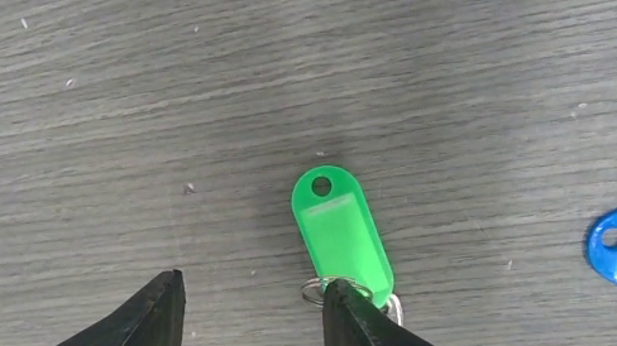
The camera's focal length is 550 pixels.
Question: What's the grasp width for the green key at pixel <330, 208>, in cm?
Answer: 2 cm

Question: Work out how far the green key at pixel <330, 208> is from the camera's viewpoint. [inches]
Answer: 7 in

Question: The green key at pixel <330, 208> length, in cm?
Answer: 4 cm

